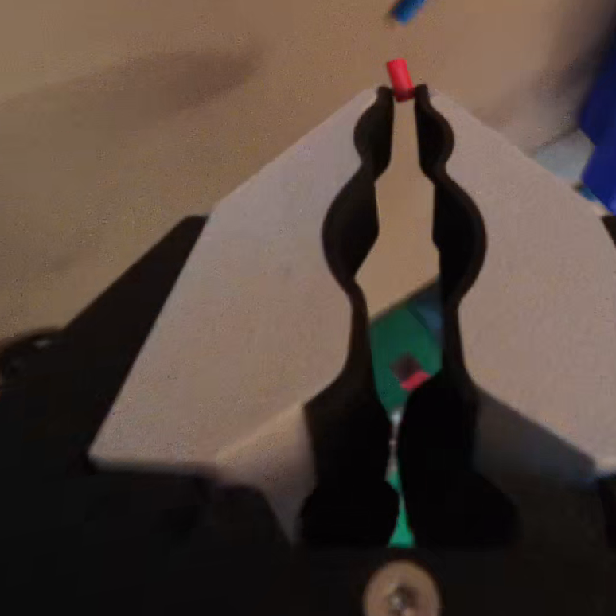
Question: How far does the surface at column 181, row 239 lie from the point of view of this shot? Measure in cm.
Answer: Around 9.5 centimeters.

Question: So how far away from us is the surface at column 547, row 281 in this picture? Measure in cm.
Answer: Around 8.2 centimeters.

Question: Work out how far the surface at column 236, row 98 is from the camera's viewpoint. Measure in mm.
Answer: Around 175 millimeters.

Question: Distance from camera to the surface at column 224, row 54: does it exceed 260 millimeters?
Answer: Nope.

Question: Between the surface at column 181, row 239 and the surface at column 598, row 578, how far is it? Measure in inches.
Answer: Around 2.6 inches.

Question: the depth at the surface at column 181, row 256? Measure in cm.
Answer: Around 9.3 centimeters.

